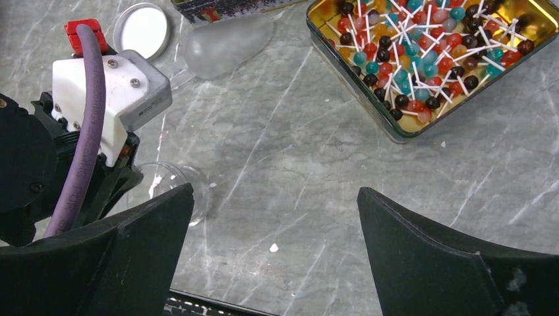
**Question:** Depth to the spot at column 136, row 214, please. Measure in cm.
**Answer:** 10.0 centimeters

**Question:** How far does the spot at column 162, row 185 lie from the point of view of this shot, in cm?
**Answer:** 36.8 centimeters

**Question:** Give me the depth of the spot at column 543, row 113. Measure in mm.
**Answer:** 286 millimeters

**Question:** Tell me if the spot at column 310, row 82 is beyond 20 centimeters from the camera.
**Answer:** Yes

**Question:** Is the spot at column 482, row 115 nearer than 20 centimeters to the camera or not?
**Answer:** No

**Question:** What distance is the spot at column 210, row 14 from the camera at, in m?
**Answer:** 0.354 meters

